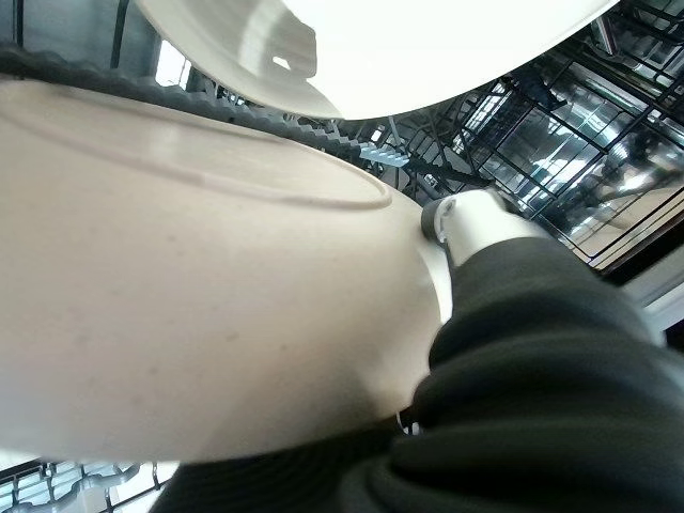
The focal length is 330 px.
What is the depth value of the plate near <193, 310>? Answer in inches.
around 2.7 in
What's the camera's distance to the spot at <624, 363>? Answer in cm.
around 4.2 cm
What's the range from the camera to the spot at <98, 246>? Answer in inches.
around 2.7 in
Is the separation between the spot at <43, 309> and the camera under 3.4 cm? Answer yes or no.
no
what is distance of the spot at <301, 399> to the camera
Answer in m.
around 0.069 m
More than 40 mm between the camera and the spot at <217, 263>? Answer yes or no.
yes
